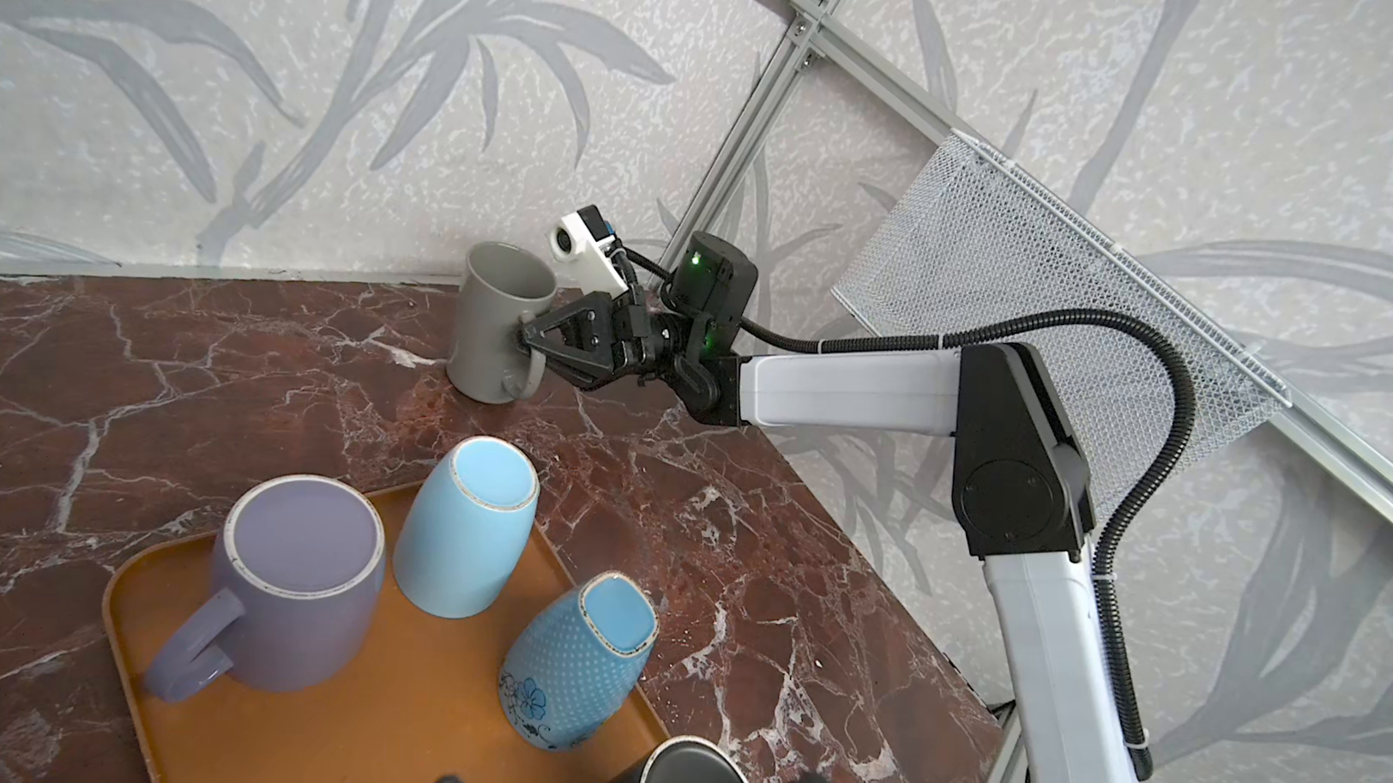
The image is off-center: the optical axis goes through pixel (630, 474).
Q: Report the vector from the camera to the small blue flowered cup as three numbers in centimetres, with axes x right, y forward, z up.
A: [-3.0, 33.6, -9.7]
